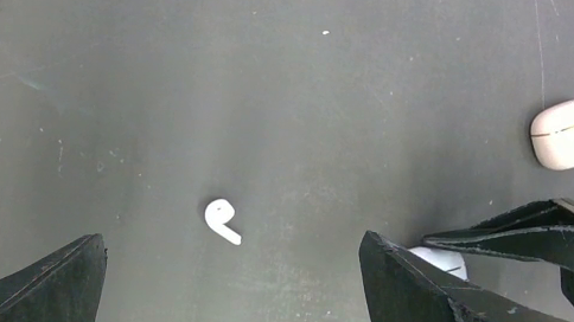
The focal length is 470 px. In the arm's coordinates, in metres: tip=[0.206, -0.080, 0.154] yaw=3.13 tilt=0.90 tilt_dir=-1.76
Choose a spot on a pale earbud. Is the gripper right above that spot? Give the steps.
Pale earbud: pixel (219, 210)
Going straight down, the gripper lands at: (184, 219)
Gap right in the image ~ 0.021 m
Gap up in the image ~ 0.005 m
Image right, in the arm's axes = (cos(yaw), sin(yaw)) = (cos(3.13), sin(3.13)) = (-1.000, 0.012)
Image up, in the arm's axes = (-sin(yaw), cos(yaw)) = (-0.012, -1.000)
Move = gap right * image right + gap up * image up = 0.021 * (-1.000, 0.012) + 0.005 * (-0.012, -1.000) = (-0.021, -0.005) m
Target = tip + move = (0.206, -0.080) + (-0.021, -0.005) = (0.185, -0.085) m
Distance to move = sqrt((-0.021)**2 + (-0.005)**2) = 0.022 m
Lined up (within 0.02 m)? 0.022 >= 0.02, so no
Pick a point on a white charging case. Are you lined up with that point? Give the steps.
White charging case: pixel (566, 133)
Going straight down, the gripper lands at: (184, 219)
Gap right in the image ~ 0.256 m
Gap up in the image ~ 0.055 m
Image right, in the arm's axes = (cos(yaw), sin(yaw)) = (cos(3.13), sin(3.13)) = (-1.000, 0.012)
Image up, in the arm's axes = (-sin(yaw), cos(yaw)) = (-0.012, -1.000)
Move = gap right * image right + gap up * image up = 0.256 * (-1.000, 0.012) + 0.055 * (-0.012, -1.000) = (-0.257, -0.052) m
Target = tip + move = (0.206, -0.080) + (-0.257, -0.052) = (-0.051, -0.132) m
Distance to move = sqrt((-0.257)**2 + (-0.052)**2) = 0.262 m
Lined up (within 0.02 m)? 0.262 >= 0.02, so no
